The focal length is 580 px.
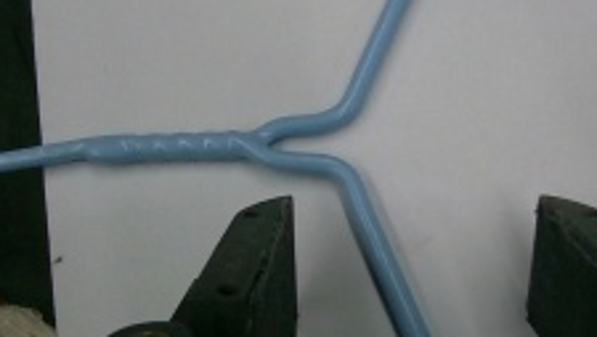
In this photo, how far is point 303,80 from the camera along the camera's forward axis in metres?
0.126

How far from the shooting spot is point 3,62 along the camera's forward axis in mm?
255

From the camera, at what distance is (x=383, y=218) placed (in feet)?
0.368

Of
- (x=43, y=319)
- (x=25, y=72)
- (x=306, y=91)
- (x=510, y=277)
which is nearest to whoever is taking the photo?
(x=510, y=277)

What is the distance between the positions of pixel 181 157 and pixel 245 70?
0.024 m

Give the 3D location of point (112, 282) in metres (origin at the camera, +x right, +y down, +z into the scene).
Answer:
(-0.036, 0.023, 0.116)

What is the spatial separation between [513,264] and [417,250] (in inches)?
0.72

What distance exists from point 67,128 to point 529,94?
99 millimetres

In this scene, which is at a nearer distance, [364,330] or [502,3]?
[364,330]

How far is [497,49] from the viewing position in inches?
4.81

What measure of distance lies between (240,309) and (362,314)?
42 millimetres

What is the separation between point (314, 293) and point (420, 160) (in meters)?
0.036

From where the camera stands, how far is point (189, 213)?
0.392 feet

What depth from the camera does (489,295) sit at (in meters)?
0.104

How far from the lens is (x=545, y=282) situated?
84 mm

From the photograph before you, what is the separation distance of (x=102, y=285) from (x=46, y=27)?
6.3 centimetres

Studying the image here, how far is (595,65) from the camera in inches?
4.62

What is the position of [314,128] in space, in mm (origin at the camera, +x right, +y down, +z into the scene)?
(4, -8, 120)

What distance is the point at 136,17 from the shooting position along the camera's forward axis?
13.9 centimetres

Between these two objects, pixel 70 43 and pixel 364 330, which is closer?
pixel 364 330

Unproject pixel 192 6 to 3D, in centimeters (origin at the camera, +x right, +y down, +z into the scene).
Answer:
(-2.4, -3.7, 13.8)

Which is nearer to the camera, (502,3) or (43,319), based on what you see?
(502,3)

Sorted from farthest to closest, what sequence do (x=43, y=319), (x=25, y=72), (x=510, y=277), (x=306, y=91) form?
(x=25, y=72) > (x=43, y=319) > (x=306, y=91) > (x=510, y=277)
